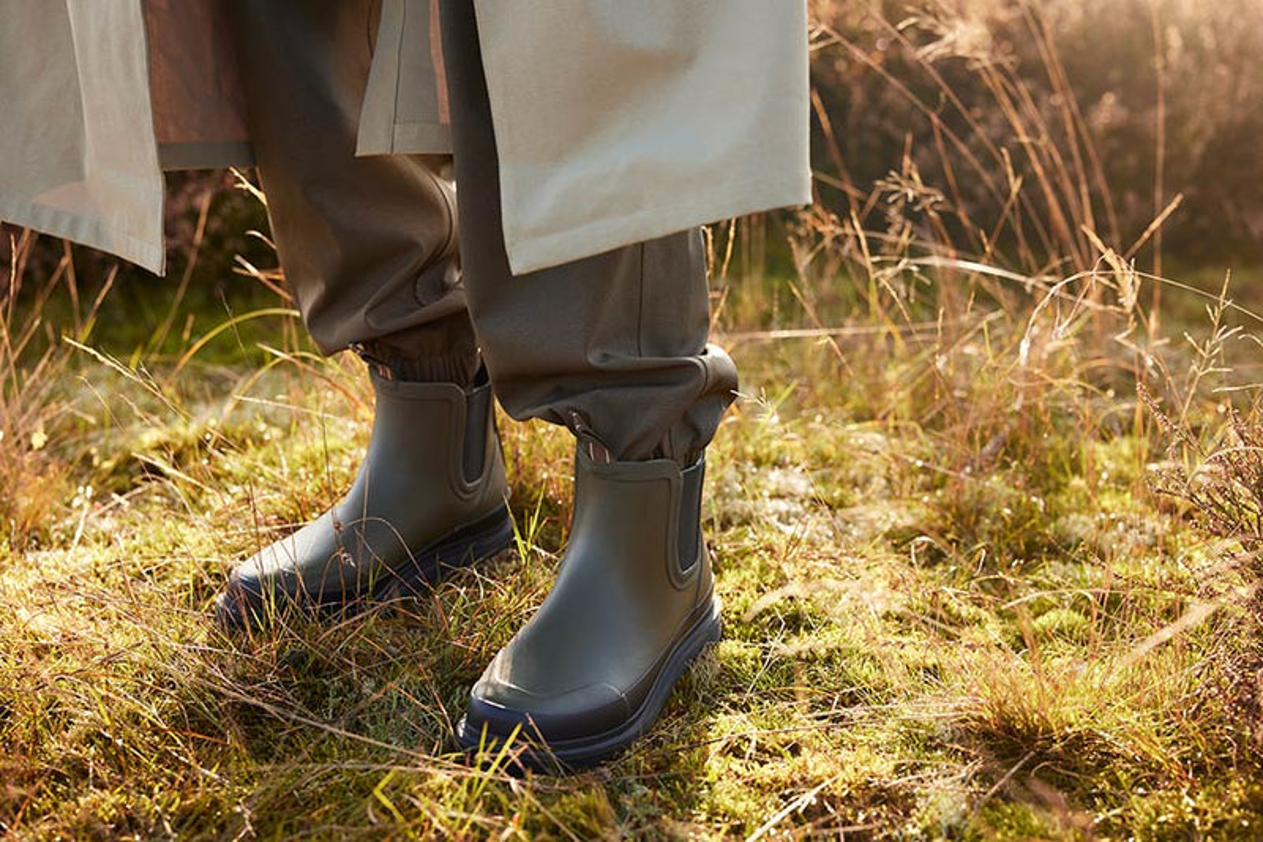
Check whether the khaki rubber boot at (603, 621) measures more than 0.2m from side to side. Yes or no?
Answer: No.
Length of the straight line joining the khaki rubber boot at (603, 621) and the navy blue sole at (618, 735) in meters? Answer in a sentence.
Answer: I get 0.09m.
Let me know the length of the boot sole at (382, 586). Give it in meters. Tell me briefly.
Answer: Looks like 0.27m.
The khaki rubber boot at (603, 621) — real length in meters? Tell me briefly.
Answer: Probably 0.28m.
